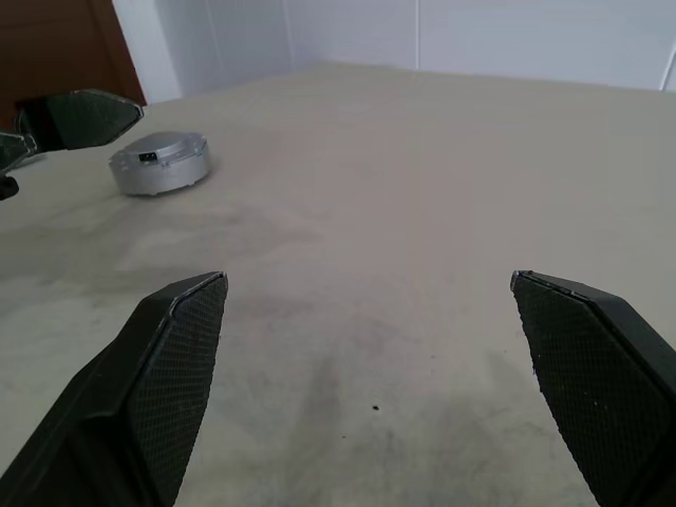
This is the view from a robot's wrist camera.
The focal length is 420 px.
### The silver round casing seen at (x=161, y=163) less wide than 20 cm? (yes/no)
yes

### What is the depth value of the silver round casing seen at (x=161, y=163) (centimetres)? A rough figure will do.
About 38 cm from the camera.

